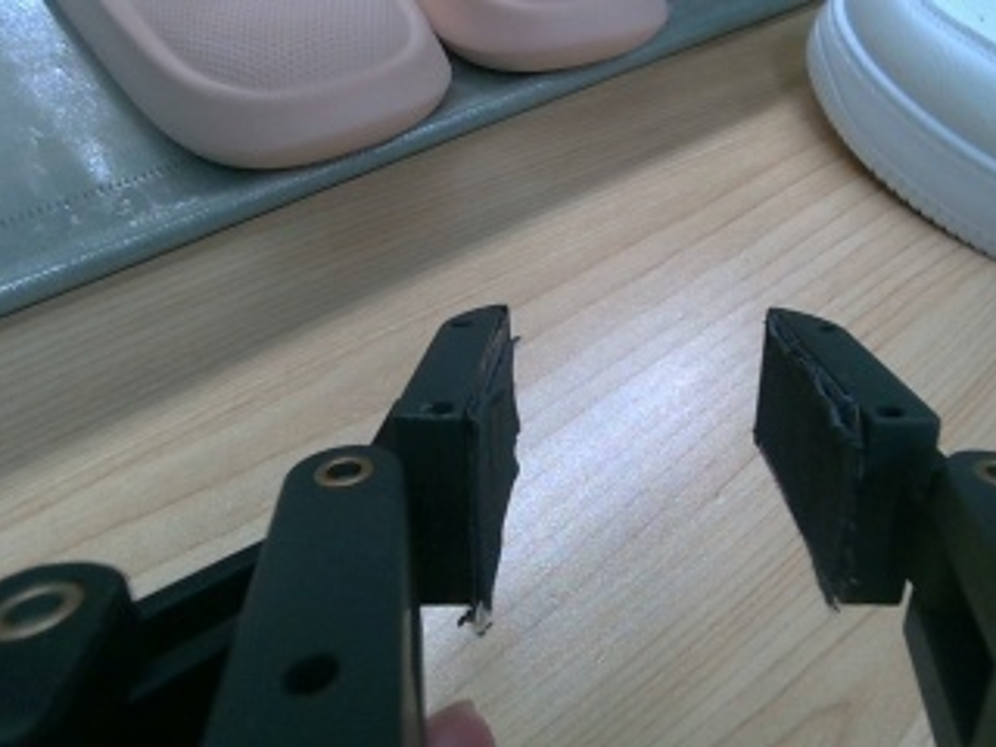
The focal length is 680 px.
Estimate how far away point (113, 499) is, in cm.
15.1
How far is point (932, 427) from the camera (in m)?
0.08
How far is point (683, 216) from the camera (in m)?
0.23
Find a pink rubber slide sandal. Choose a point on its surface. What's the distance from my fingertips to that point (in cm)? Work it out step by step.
Where the fingertips would meet: at (624, 344), depth ≈ 10.8 cm
Pink rubber slide sandal: at (275, 82), depth ≈ 18.0 cm
Forward = object depth − fingertip depth = 18.0 − 10.8 = 7.2 cm
Right of the fingertips ≈ -9.0 cm
Down from the fingertips ≈ -7.3 cm
Distance = √(forward² + right² + down²) = √(7.2² + (-9.0)² + (-7.3)²) = 13.6 cm
